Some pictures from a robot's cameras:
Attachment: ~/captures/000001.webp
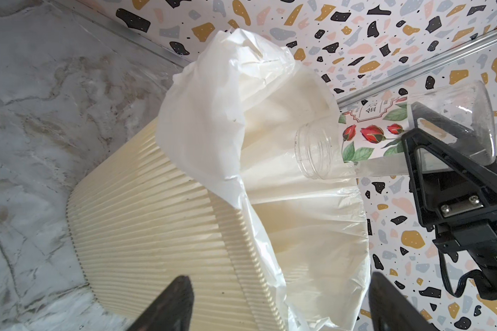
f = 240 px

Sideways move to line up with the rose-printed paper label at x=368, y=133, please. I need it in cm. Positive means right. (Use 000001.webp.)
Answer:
6.9
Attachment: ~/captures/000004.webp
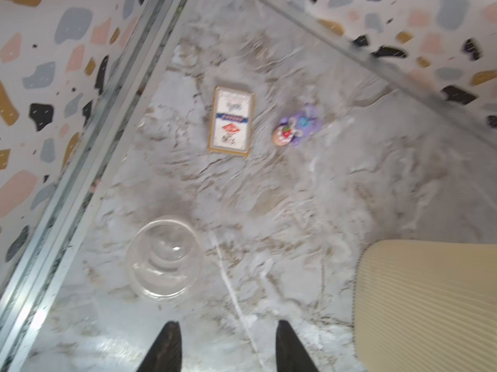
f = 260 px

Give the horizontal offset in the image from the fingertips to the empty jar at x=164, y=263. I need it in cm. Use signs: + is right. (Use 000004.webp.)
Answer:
-9.2
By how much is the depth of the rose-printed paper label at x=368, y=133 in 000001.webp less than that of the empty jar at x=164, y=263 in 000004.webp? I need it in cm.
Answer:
17.4
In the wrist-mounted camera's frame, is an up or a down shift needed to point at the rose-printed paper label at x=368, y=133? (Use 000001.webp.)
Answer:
up
